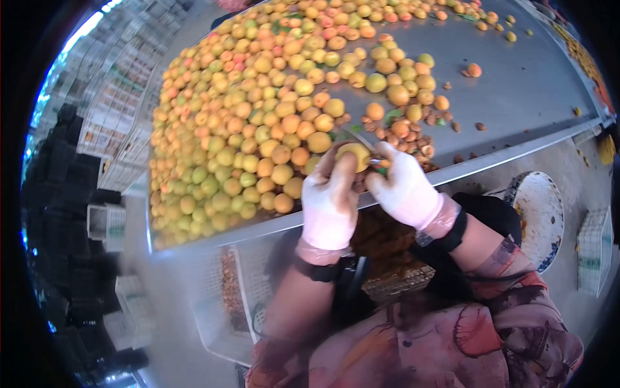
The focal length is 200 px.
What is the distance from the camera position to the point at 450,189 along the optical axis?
26.19 inches

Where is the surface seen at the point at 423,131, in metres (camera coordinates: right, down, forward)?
(0.209, -0.146, 0.365)

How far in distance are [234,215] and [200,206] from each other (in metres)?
0.112

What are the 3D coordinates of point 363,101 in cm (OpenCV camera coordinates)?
(10.2, -25.7, 46.3)

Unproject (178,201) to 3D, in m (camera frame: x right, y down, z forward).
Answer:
(-0.353, 0.004, 0.391)

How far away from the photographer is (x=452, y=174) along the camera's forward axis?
0.296m

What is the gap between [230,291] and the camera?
0.795 meters

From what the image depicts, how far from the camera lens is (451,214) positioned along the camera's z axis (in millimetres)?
217

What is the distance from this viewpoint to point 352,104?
489 millimetres

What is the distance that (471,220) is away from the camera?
0.219 metres

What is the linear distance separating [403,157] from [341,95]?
0.323m

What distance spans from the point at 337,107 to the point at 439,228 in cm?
31.6

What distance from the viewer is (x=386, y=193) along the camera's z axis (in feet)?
0.758

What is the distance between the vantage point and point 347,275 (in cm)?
26.0

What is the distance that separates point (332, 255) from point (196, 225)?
35.6cm

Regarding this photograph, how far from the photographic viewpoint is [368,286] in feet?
2.008
